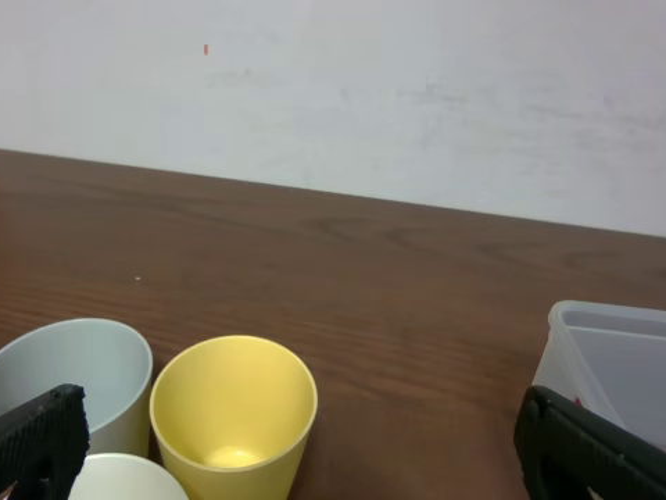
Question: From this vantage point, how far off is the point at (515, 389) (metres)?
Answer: I'd estimate 0.354m.

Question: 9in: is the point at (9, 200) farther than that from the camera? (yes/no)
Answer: yes

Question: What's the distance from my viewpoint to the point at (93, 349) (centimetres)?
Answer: 23.7cm, roughly.

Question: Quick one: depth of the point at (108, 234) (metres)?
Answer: Around 0.467m.

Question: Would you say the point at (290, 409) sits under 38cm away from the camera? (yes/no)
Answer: yes

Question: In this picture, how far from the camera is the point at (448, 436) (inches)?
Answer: Looks like 12.0in.

